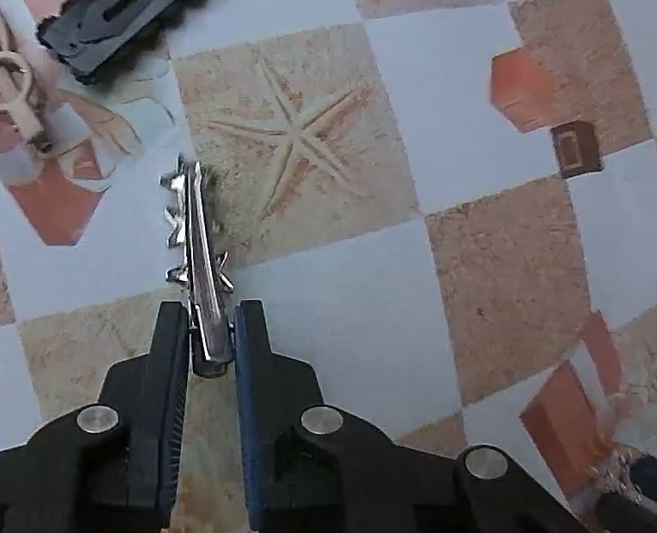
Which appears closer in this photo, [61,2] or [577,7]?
[61,2]

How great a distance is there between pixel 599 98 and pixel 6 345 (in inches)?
9.15

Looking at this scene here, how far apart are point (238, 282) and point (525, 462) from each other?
0.420 feet

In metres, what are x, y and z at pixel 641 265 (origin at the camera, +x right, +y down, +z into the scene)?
(0.134, 0.005, 0.197)

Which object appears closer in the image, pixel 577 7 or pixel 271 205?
pixel 271 205

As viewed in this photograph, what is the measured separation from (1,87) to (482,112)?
158 millimetres

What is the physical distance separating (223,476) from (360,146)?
0.110 metres

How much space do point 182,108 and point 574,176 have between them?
144mm

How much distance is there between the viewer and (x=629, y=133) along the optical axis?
196 millimetres

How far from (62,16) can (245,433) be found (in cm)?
12.9

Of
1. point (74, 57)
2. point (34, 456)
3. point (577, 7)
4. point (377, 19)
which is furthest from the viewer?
point (577, 7)

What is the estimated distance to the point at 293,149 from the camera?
0.512 feet

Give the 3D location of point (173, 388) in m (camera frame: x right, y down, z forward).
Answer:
(-0.027, 0.022, 0.090)

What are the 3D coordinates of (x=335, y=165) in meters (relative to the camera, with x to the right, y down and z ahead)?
(0.003, -0.030, 0.160)

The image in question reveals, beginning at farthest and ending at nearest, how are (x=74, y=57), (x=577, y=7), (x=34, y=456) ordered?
(x=577, y=7) > (x=74, y=57) > (x=34, y=456)

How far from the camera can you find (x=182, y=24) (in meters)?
0.146

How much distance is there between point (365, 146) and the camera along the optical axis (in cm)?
16.2

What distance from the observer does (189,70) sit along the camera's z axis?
14.7 cm

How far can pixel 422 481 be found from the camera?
78 mm

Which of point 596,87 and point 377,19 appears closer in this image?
point 377,19

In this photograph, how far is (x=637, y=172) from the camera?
0.197m

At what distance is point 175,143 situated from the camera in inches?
5.78

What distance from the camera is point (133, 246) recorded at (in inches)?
5.67
